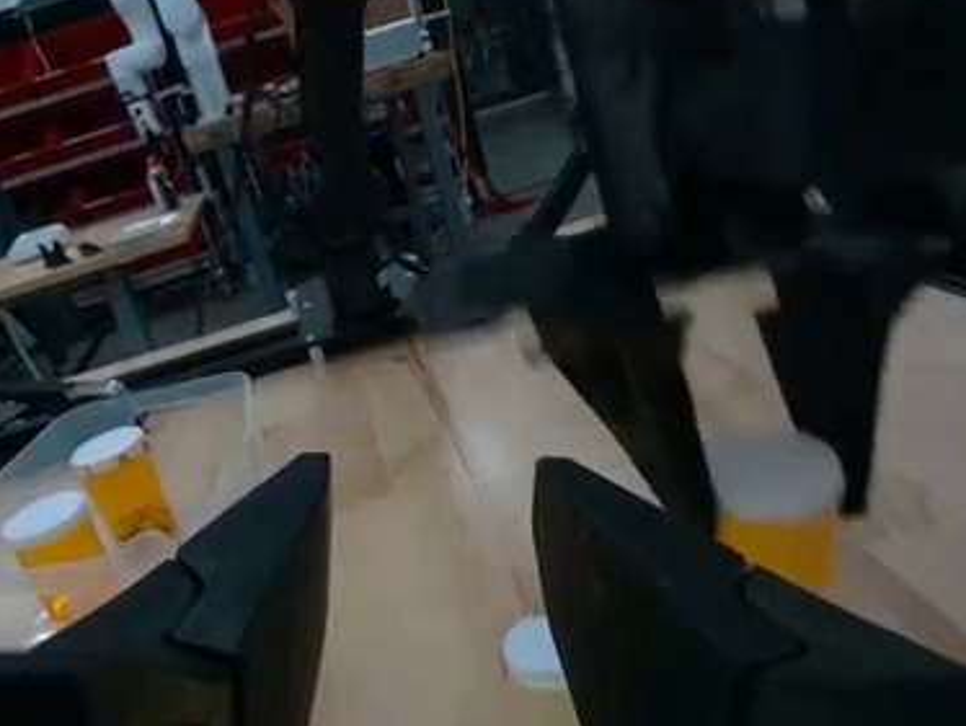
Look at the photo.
Question: How do I reposition the tool tip sideways and up or down so it's aimed at the round white cap near 47,518?
Answer: left 18cm / down 17cm

Question: How far should the end effector advance along its axis to be level with the round white cap near 47,518?
Answer: 29cm

